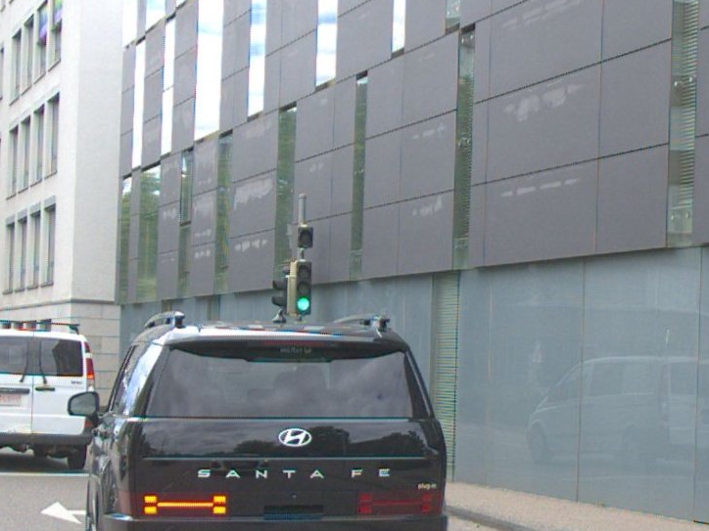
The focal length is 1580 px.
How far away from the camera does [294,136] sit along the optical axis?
29.4m

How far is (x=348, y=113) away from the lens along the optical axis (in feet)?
86.1

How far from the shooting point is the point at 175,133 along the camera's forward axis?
121 ft

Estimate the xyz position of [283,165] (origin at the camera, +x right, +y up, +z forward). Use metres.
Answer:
(-1.32, 1.77, 29.64)

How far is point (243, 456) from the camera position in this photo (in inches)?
297

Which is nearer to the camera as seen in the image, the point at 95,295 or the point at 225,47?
the point at 225,47

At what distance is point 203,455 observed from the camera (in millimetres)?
7552

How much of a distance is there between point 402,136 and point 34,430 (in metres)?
6.92

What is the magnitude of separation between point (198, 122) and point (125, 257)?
7.42 metres

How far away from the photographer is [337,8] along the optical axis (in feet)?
90.0

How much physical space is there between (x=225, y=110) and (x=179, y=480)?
26034 millimetres

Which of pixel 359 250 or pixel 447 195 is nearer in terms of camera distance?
pixel 447 195

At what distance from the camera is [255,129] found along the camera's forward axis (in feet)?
102

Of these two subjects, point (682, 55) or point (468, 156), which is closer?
point (682, 55)

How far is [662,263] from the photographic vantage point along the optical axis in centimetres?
1724

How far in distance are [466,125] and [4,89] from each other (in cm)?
4446

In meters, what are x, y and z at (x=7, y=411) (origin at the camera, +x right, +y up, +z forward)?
(-4.69, -1.88, 21.42)

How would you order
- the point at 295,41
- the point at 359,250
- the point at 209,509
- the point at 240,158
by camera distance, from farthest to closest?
the point at 240,158, the point at 295,41, the point at 359,250, the point at 209,509

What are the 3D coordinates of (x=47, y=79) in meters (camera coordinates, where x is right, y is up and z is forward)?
(-10.23, 5.90, 53.24)

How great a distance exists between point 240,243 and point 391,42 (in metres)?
8.19

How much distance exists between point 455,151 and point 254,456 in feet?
49.0

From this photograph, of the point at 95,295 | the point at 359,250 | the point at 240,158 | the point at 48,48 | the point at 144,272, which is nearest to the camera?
the point at 359,250

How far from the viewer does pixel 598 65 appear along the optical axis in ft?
61.3
